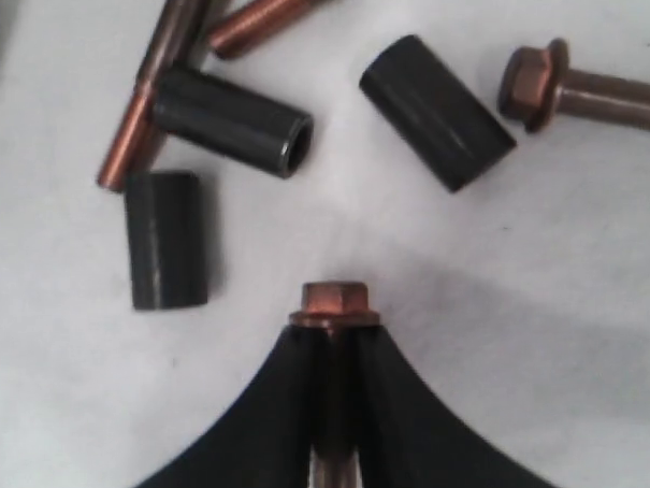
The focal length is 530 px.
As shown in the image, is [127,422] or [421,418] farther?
[127,422]

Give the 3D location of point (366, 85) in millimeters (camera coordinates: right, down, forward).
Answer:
(9, -35, 116)

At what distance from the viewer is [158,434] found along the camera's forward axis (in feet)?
0.460

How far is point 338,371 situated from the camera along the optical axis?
0.104 m

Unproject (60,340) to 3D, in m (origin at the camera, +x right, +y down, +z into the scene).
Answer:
(-0.071, 0.026, 0.145)

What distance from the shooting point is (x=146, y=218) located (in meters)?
0.123

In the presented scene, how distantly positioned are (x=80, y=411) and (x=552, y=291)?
4.86 inches

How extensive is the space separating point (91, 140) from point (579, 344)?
131mm

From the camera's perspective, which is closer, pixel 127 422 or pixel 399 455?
pixel 399 455

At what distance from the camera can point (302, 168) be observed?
0.131m

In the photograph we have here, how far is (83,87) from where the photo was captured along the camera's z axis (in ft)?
0.468

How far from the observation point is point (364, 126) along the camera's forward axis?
0.128 m

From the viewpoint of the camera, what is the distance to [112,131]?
14.1cm

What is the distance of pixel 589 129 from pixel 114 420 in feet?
0.450

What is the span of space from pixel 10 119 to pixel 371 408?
4.95 inches

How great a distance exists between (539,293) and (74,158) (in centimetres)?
12.3

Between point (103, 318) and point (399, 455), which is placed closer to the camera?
point (399, 455)

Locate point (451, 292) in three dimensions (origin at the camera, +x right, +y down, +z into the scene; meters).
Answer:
(0.030, 0.012, 0.126)

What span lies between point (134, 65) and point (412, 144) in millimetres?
78

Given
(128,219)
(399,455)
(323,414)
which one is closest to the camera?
(399,455)

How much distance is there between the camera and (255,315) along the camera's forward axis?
134 mm

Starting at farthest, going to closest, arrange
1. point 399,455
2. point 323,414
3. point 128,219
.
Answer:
point 128,219
point 323,414
point 399,455

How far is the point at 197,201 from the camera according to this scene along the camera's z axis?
0.126 meters
